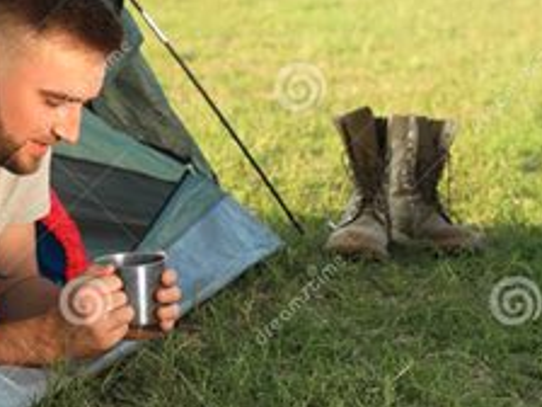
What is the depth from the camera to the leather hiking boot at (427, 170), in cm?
486.3
